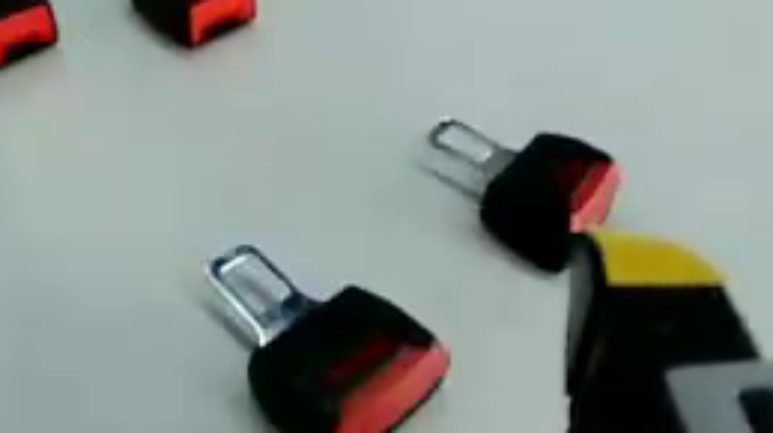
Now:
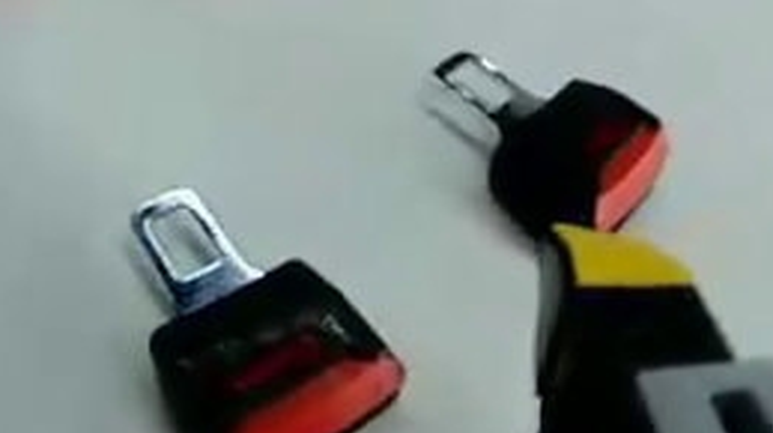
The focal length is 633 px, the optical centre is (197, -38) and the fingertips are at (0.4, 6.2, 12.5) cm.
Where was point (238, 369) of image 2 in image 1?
[325, 371]
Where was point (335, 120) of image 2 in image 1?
[349, 182]
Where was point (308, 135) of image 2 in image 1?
[329, 195]
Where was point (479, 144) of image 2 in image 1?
[470, 192]
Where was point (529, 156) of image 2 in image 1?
[512, 199]
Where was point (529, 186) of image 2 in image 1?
[517, 222]
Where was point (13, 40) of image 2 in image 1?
[50, 128]
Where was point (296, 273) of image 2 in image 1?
[356, 295]
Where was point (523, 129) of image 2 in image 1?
[503, 177]
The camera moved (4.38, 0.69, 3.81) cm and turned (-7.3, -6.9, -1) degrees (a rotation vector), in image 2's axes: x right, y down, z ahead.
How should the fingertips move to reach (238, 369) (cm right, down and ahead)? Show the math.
In image 1: (325, 371)
Lens distortion: too large to triangulate
Depth by eye ≈ 11.7 cm
Right of the camera ≈ 0.9 cm
Down from the camera ≈ 8.9 cm
Offset = (right, down, depth) - fingertips = (0.9, 8.9, 11.7) - (0.4, 6.2, 12.5) = (0.5, 2.7, -0.8) cm
Between the fingers? no
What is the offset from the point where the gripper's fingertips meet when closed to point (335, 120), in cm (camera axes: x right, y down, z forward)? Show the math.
In image 1: (349, 182)
Lens distortion: large, but it mostly cancels out here
Corrected for the turn = (349, 182) rotated by (7.3, 6.9, 1) degrees = (422, 104)
Shift in x = 422 - 335 = 87 px
Pixels from centre = 422 - 197 = 225 px
Depth = (focal length · move right - pixels from centre · move ahead) / shift = (633 · 4.38 - 225 · 3.81) / 87 = (2772.54 - 857.25) / 87 = 1915.29 / 87 = 22.0 cm
Right of the camera ≈ 5.0 cm
Down from the camera ≈ 5.7 cm
Offset = (right, down, depth) - fingertips = (5.0, 5.7, 22.0) - (0.4, 6.2, 12.5) = (4.6, -0.5, 9.5) cm
Between the fingers? no
